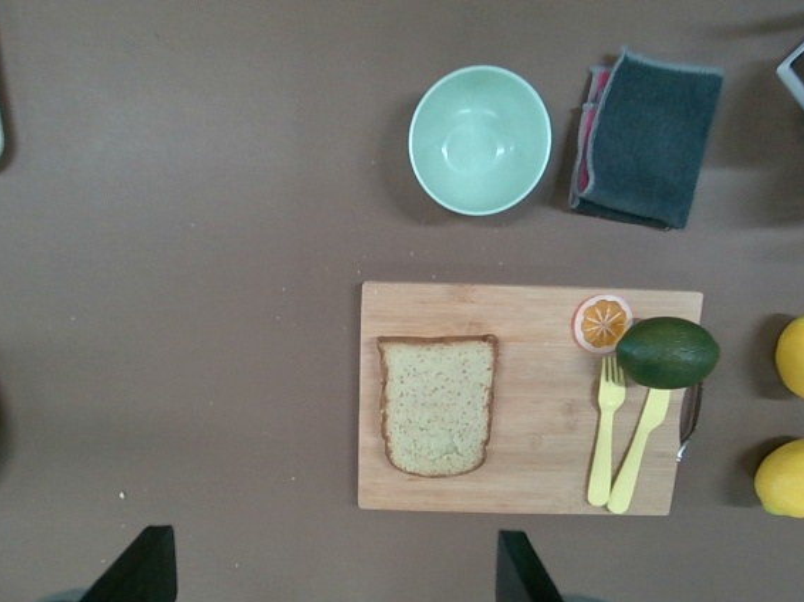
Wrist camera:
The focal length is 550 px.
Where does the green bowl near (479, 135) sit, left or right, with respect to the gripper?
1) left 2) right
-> 2) right
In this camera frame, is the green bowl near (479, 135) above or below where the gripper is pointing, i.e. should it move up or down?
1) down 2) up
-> 2) up
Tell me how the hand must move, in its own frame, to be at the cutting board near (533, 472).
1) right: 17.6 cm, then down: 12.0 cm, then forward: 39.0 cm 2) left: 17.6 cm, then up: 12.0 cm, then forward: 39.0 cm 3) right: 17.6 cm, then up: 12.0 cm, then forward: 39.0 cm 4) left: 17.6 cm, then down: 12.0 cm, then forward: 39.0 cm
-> 1) right: 17.6 cm, then down: 12.0 cm, then forward: 39.0 cm
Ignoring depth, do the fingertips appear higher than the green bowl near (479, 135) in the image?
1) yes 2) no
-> 2) no
